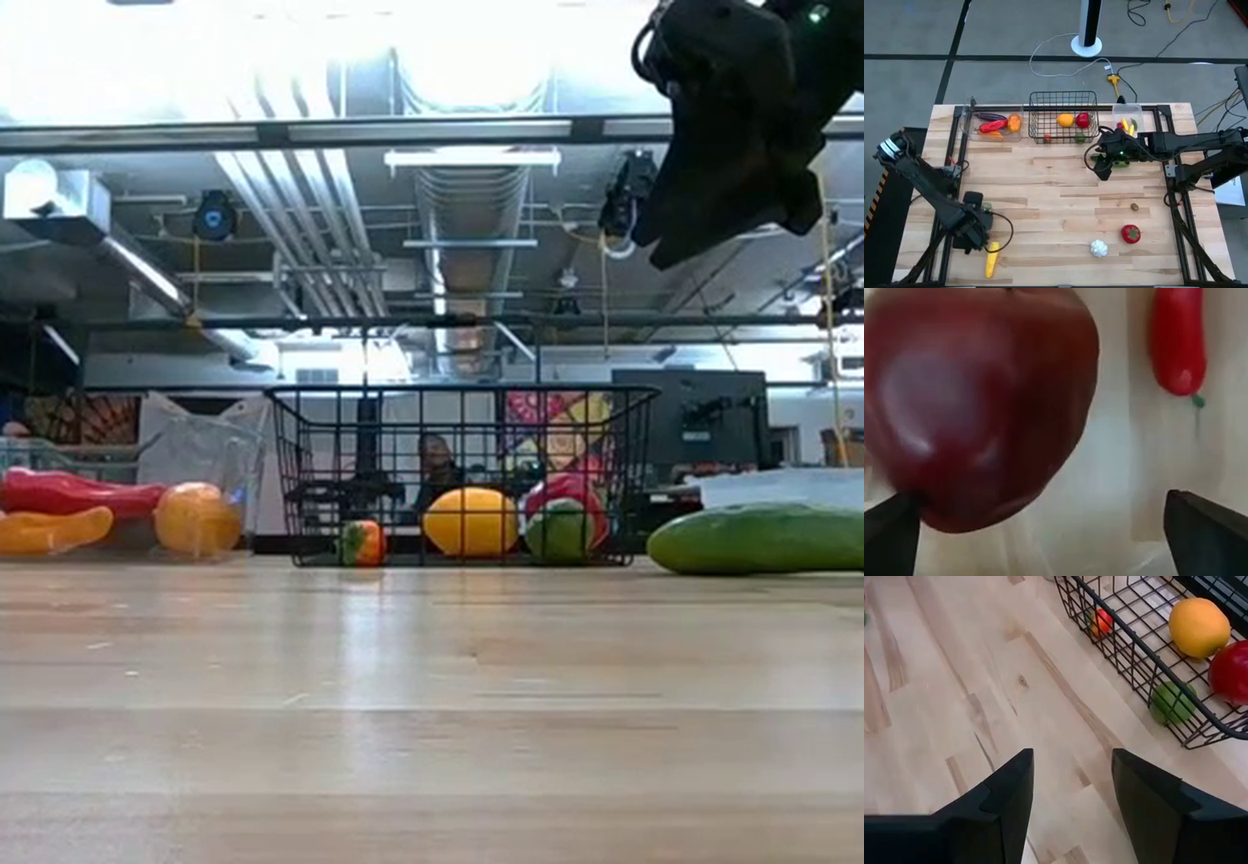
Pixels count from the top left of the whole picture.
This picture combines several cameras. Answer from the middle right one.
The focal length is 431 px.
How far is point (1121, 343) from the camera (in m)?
0.142
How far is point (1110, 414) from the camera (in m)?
0.155
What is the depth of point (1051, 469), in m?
0.107
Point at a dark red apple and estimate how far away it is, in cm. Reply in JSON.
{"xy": [969, 389], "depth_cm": 9.0}
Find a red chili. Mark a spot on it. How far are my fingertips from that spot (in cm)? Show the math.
Where the fingertips would meet: pixel (1045, 507), depth ~ 11.0 cm
Red chili: pixel (1179, 309), depth ~ 12.6 cm
Ahead = object depth - fingertip depth = 12.6 - 11.0 = 1.6 cm
Right of the fingertips ~ 4.1 cm
Down from the fingertips ~ -5.5 cm
Straight-line distance = sqrt(ahead**2 + right**2 + down**2) = sqrt(1.6**2 + 4.1**2 + (-5.5)**2) = 7.0 cm
